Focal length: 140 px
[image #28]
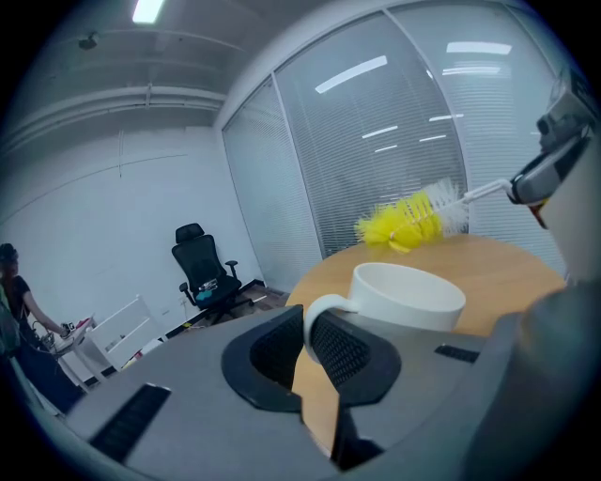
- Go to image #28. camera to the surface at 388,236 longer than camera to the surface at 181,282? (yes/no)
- No.
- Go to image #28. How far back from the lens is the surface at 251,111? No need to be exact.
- 1.2 metres.
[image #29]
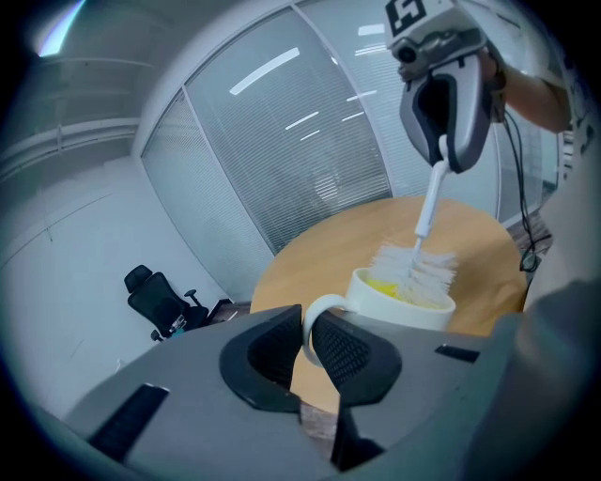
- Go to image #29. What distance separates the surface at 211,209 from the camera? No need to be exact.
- 1.2 metres.
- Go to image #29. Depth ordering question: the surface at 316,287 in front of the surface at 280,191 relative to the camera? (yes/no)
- Yes.
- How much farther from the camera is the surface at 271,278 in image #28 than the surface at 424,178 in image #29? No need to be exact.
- 1.1 metres.
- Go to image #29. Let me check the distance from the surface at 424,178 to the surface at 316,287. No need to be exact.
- 1.0 metres.
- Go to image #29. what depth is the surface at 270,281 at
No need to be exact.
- 0.6 metres.
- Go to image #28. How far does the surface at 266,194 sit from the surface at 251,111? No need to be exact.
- 0.9 metres.
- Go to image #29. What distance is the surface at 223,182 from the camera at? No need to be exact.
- 1.0 metres.
